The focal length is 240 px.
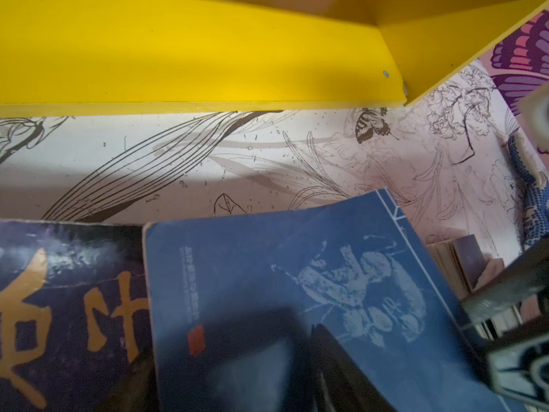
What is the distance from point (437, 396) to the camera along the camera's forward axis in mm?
104

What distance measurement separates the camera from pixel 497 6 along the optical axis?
25.0 centimetres

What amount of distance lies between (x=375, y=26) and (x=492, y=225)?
0.279 metres

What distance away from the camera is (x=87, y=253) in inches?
3.31

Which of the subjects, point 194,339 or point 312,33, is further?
point 312,33

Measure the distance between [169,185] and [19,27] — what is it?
0.447 ft

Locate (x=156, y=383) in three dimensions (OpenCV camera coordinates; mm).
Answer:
(-36, 50, 68)

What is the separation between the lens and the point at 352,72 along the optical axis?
11.17 inches

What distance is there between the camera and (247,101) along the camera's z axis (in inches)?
7.98

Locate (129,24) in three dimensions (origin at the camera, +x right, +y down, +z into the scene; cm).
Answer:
(-11.3, -13.2, 17.0)

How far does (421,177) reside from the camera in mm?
298

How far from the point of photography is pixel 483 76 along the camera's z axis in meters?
0.480

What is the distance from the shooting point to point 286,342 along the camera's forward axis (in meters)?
0.091

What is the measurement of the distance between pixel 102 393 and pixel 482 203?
16.27 inches

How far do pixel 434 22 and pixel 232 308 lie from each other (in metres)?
0.361

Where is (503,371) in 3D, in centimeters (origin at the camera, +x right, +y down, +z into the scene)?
(8.8, 6.0, 10.8)

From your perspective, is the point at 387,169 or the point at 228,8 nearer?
the point at 228,8

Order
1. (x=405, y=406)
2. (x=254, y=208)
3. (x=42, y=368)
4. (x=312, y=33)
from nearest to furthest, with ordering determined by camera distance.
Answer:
(x=42, y=368) → (x=405, y=406) → (x=254, y=208) → (x=312, y=33)

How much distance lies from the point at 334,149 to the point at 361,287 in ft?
0.530

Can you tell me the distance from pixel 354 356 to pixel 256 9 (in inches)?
11.30

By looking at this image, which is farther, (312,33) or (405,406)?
(312,33)

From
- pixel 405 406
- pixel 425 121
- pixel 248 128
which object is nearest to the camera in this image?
pixel 405 406

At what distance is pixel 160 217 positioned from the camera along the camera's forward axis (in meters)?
0.152
